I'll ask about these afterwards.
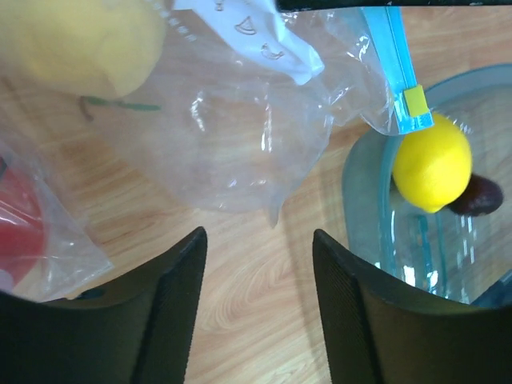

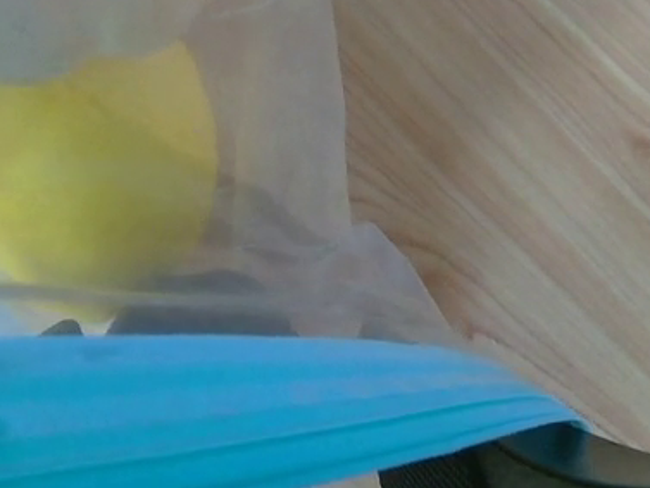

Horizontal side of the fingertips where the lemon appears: left
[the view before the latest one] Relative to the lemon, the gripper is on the left.
